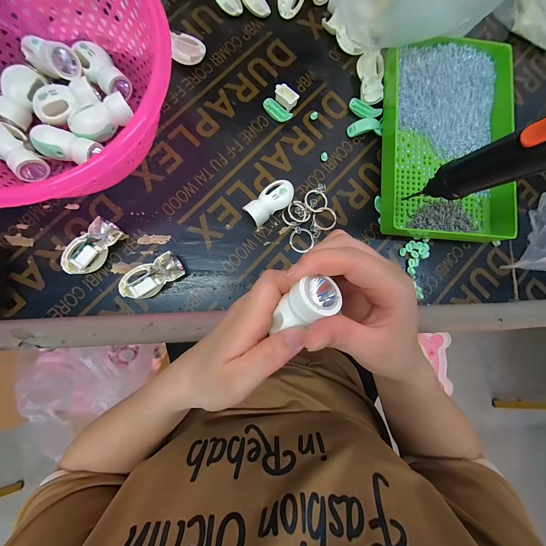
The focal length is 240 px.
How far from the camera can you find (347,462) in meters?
0.199

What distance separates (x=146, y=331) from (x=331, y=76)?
15.33 inches

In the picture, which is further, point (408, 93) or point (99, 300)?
point (408, 93)

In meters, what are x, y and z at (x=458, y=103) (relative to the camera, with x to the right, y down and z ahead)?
(0.235, -0.214, 0.301)

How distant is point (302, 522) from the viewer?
0.165 meters

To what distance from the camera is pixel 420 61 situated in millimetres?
294

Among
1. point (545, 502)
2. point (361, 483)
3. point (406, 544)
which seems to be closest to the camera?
point (406, 544)

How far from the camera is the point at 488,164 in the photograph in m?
0.180

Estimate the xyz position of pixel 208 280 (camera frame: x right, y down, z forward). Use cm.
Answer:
(-7.6, 0.9, 28.1)

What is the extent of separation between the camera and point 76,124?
10.24 inches

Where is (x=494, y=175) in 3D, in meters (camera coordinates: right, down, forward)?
(0.169, -0.074, 0.181)

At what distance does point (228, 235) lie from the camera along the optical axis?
0.288 meters

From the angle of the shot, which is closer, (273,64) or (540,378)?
(273,64)

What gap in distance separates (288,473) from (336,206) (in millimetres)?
278

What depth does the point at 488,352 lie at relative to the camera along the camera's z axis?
1.047 metres

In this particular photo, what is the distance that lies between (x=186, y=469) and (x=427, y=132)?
17.42 inches

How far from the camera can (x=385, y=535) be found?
161 millimetres

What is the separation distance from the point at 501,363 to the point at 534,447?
434 mm

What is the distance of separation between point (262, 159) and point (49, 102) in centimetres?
23.2

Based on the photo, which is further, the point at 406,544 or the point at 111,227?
the point at 111,227

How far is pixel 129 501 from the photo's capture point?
0.614ft

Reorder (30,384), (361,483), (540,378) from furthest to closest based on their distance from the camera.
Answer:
1. (540,378)
2. (30,384)
3. (361,483)

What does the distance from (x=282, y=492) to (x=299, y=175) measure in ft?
1.029
